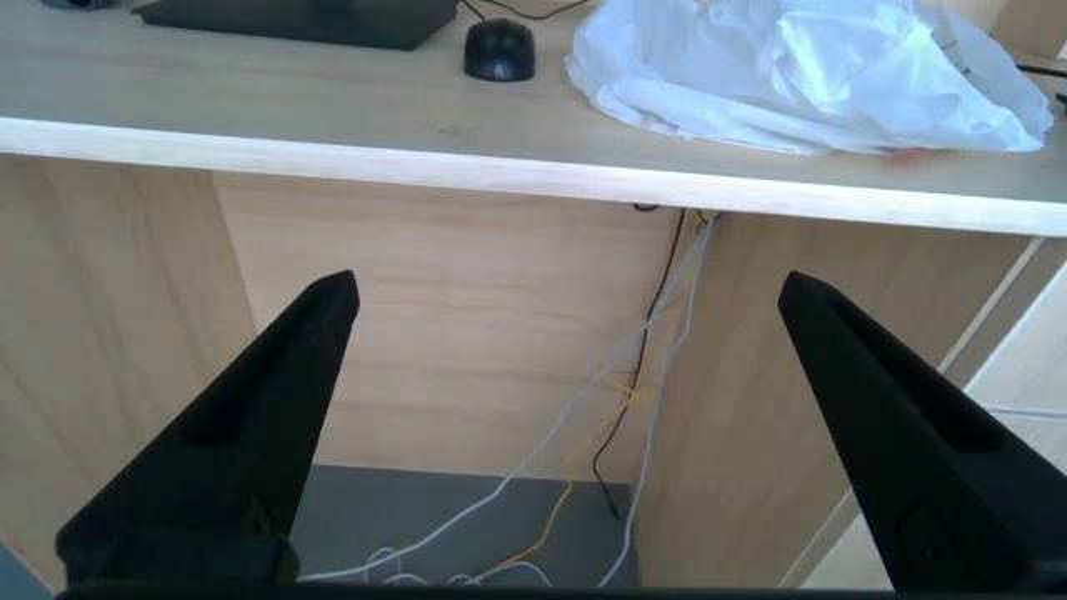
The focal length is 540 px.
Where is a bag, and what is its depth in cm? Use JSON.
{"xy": [801, 67], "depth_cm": 23.8}
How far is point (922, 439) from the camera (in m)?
0.083
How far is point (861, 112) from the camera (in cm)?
24.6
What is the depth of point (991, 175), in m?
0.292
